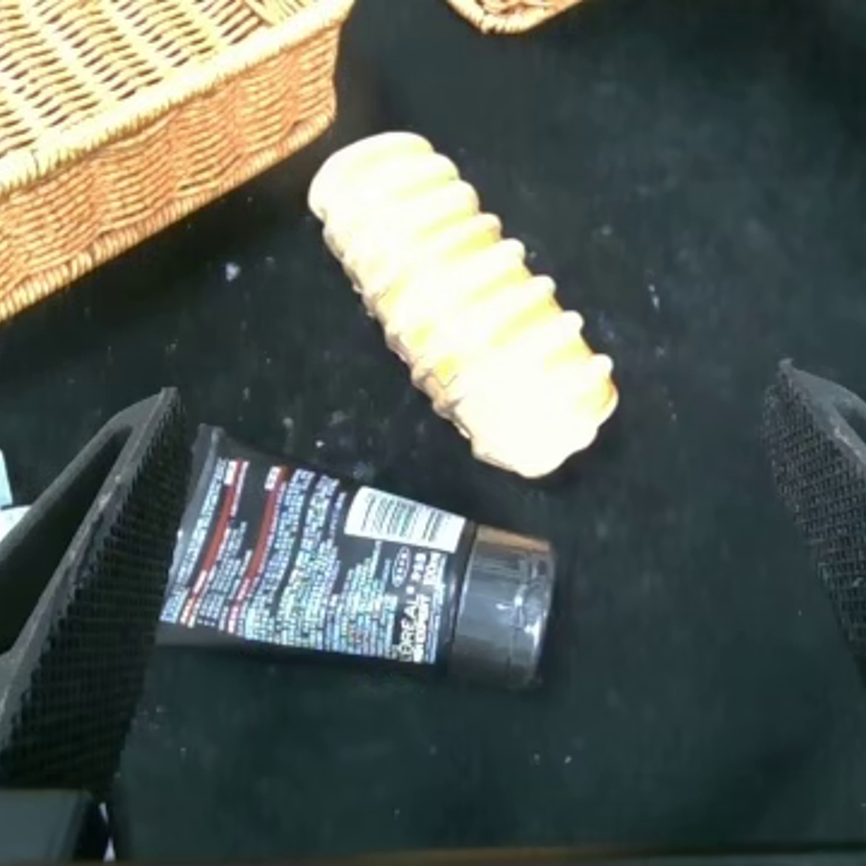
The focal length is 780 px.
Question: need width of the ridged bread roll @ (511, 374)
A rough figure will do.
Answer: 62 millimetres

Question: What's the overall length of the ridged bread roll @ (511, 374)? A rough figure will do.
Answer: 143 millimetres

